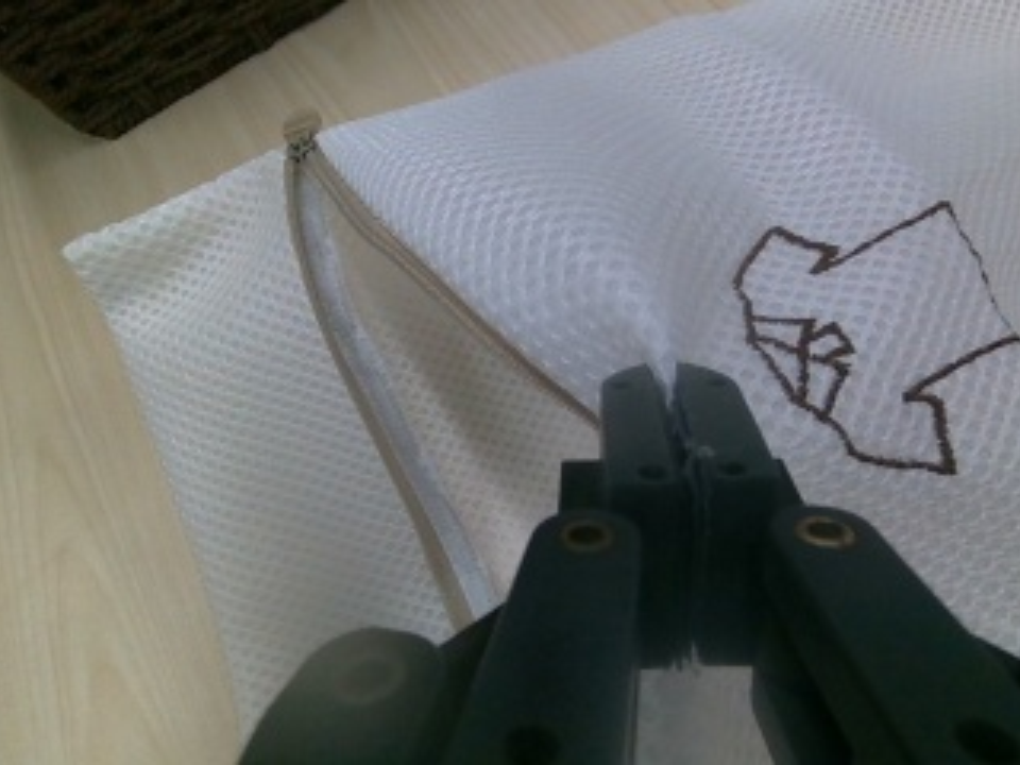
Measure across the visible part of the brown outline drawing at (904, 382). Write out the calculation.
Actual size: about 6.4 cm
Edge pixels: (836, 245), (950, 473)
Apparent size = sqrt((950 - 836)^2 + (473 - 245)^2) = 255 px
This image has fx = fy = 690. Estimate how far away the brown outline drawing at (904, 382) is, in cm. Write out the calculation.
Distance = focal length * actual size / apparent size = 690 * 6.4 / 255 = 17.3 cm
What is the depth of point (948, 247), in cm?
18.3
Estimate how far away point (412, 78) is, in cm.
28.1
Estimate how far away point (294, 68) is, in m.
0.298
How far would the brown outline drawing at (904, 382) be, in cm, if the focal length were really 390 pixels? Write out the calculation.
Distance = focal length * actual size / apparent size = 390 * 6.4 / 255 = 9.8 cm
